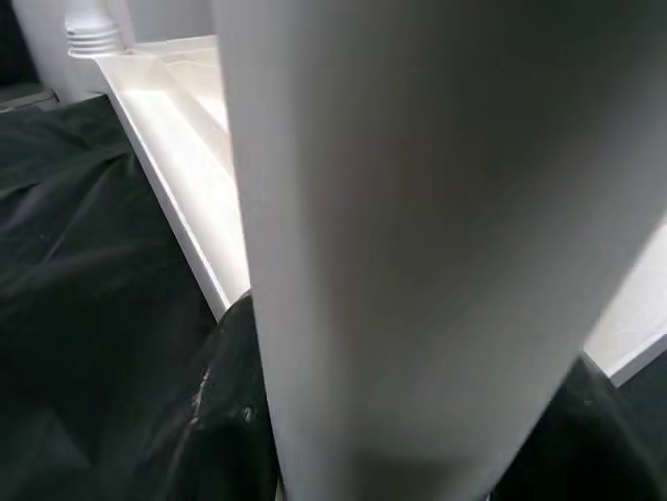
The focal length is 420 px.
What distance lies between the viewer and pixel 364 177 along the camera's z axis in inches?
1.82

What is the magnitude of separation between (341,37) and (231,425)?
4.9 cm

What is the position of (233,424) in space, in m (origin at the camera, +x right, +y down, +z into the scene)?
(-0.013, 0.024, 0.057)

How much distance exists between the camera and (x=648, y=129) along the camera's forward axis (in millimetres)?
42

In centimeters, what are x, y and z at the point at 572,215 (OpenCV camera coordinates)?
(2.7, -0.3, 4.7)

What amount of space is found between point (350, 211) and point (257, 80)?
19 millimetres

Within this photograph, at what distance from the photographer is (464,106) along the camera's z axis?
41mm

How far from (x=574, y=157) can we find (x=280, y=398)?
0.048 m

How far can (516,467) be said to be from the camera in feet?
0.199

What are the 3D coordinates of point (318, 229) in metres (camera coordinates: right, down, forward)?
(-0.002, -0.002, 0.051)

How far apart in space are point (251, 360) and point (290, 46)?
43 mm

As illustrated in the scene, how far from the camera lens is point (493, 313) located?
0.173ft

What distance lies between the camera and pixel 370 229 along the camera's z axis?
4.9cm

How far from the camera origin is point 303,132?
47 mm

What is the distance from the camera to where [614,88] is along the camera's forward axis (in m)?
0.039

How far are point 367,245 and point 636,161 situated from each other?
0.030m

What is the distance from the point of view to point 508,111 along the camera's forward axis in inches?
1.61
